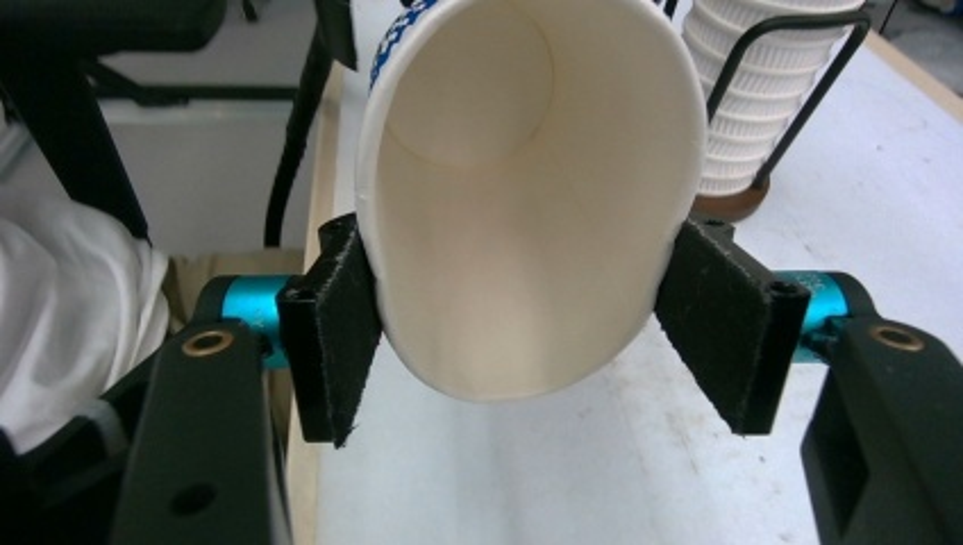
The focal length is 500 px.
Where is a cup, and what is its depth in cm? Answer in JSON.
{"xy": [532, 141], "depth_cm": 16.5}
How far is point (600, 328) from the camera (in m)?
0.118
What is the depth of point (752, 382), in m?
0.079
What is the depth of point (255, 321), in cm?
8.0
